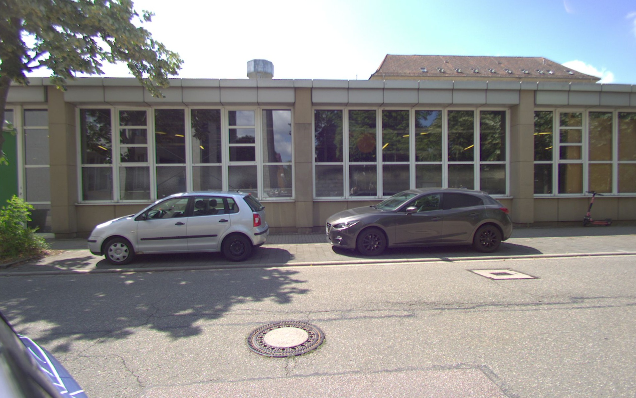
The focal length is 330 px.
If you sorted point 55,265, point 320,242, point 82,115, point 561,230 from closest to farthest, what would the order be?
point 55,265 < point 320,242 < point 561,230 < point 82,115

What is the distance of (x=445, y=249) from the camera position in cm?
762

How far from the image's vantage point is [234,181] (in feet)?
36.3

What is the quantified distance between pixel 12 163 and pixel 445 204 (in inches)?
510

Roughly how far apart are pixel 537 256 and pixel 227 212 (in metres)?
6.45

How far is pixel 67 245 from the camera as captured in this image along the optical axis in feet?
29.1

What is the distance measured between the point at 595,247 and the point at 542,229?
9.68 ft

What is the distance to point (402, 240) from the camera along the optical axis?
741 centimetres

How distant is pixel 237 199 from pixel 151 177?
529cm

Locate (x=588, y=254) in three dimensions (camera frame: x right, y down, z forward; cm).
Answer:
(565, 113, 705)

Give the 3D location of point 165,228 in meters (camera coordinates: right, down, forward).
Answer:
(-3.15, 0.59, 6.79)

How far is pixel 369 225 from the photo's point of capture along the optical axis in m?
7.40

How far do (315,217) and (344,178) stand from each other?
5.33ft

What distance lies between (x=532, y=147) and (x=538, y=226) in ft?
8.59

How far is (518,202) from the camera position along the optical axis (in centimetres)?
1160

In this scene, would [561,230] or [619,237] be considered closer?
[619,237]

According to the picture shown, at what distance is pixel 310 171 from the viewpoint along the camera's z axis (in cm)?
1075

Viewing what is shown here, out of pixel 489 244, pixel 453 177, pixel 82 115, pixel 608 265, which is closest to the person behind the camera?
pixel 608 265

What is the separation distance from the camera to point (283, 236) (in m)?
9.95

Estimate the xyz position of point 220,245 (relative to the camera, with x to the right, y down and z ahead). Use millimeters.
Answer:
(-2064, 947, 6941)

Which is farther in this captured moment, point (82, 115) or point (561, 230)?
point (82, 115)

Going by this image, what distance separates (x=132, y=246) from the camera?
22.3 ft
